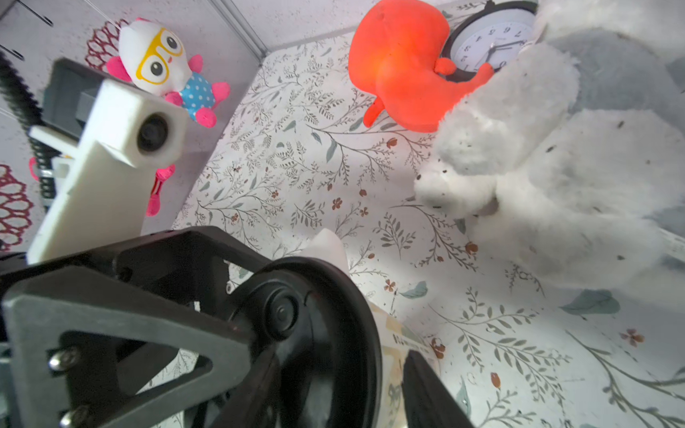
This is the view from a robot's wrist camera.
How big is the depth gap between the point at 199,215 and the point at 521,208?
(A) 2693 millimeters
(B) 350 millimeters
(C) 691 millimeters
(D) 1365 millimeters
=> B
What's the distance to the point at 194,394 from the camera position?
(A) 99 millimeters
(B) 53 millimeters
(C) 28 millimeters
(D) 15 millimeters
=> A
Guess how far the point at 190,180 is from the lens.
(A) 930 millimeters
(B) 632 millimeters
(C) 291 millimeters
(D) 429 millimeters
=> B
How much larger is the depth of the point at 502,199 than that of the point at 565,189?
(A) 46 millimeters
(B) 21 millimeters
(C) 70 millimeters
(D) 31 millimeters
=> C
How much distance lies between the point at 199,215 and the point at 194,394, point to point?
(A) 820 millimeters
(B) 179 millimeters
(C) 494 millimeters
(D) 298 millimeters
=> C
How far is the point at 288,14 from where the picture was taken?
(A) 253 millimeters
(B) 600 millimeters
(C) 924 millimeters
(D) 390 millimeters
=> B
